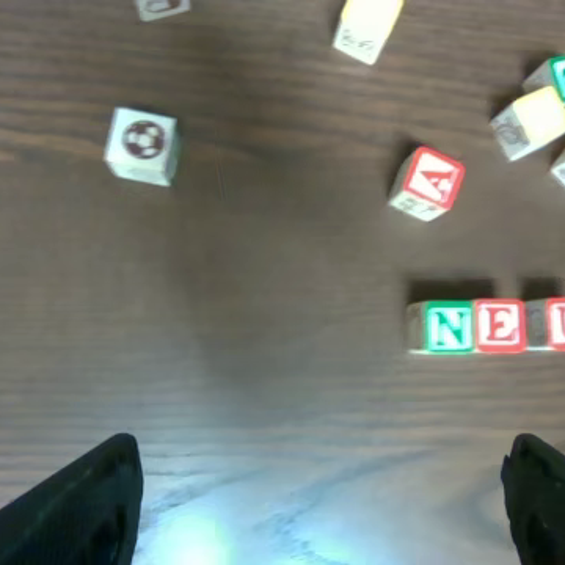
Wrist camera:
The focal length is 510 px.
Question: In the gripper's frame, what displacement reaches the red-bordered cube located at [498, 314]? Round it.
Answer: right: 4 in, down: 3 in and forward: 7 in

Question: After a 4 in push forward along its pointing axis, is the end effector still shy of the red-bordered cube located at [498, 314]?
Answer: yes

